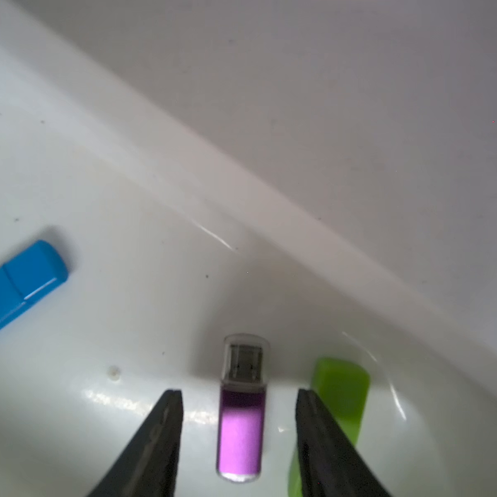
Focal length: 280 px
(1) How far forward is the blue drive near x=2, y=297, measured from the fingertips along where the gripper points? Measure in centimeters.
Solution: 2.1 cm
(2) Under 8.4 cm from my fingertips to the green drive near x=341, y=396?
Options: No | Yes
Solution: Yes
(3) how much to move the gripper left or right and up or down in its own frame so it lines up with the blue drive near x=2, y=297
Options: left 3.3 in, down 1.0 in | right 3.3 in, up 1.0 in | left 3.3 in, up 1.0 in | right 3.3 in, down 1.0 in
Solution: left 3.3 in, up 1.0 in
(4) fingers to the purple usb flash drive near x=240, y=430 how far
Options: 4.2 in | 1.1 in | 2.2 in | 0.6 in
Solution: 0.6 in
